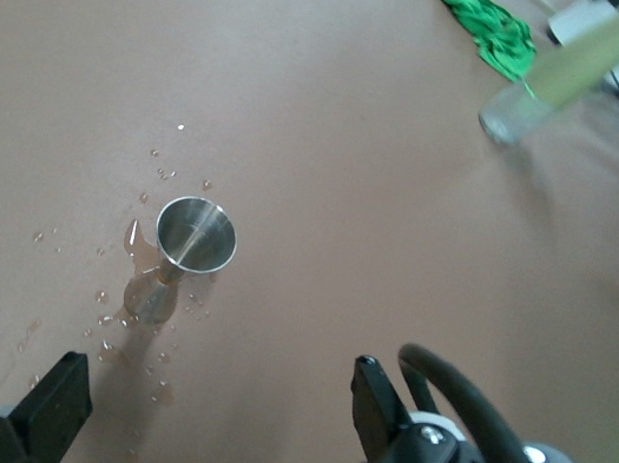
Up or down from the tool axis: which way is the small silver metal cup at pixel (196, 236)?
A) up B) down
A
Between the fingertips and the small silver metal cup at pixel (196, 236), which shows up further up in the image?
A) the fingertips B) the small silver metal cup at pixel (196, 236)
B
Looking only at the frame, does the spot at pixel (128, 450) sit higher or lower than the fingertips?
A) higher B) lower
B
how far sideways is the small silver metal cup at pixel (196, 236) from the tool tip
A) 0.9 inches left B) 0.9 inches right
A
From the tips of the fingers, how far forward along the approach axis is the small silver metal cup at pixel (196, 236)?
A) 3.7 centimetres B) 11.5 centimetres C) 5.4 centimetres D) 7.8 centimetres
B
